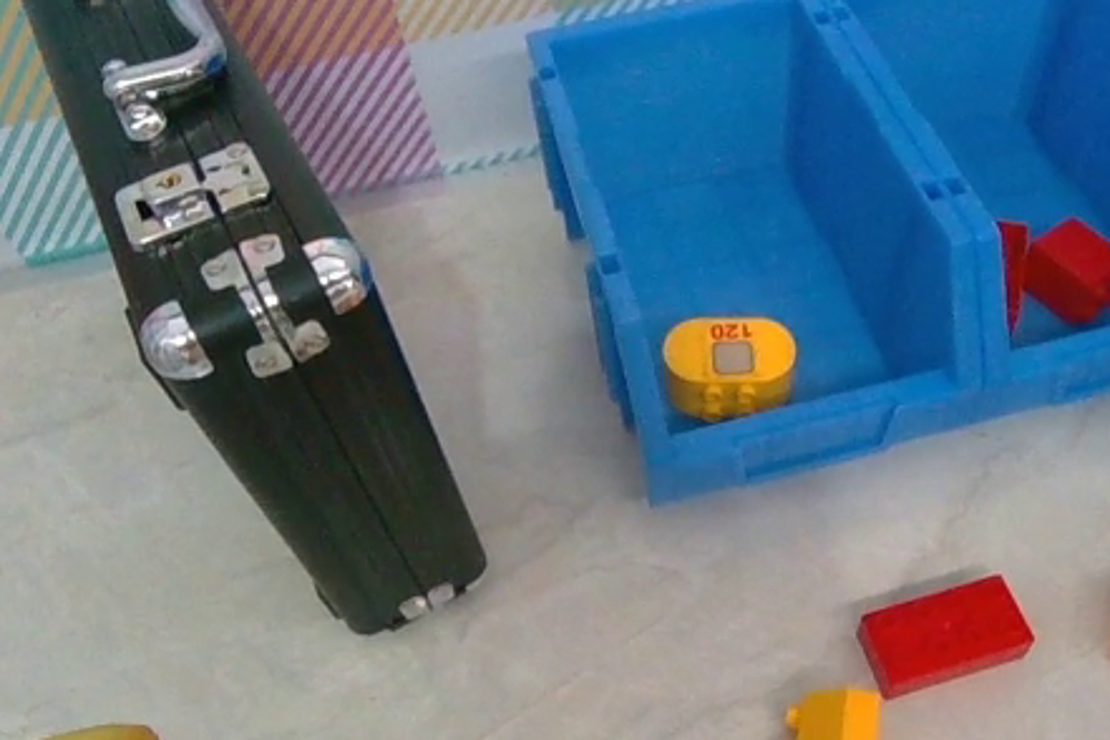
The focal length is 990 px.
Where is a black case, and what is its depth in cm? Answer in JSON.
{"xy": [263, 333], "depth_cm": 27.1}
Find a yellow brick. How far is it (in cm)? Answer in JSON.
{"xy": [834, 723], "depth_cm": 37.4}
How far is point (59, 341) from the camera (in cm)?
55.0
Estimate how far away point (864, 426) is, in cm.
43.6
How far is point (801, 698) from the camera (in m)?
0.410
